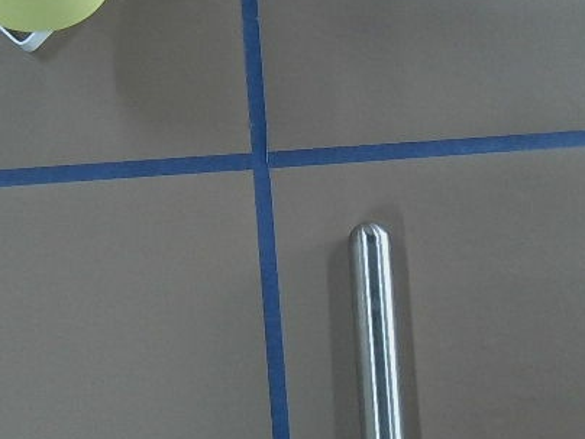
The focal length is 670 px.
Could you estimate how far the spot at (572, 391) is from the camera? The camera is 39.3 cm from the spot at (572, 391).
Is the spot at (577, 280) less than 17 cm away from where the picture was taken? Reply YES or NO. NO.
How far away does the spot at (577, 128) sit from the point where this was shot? Depth: 40.3 cm.
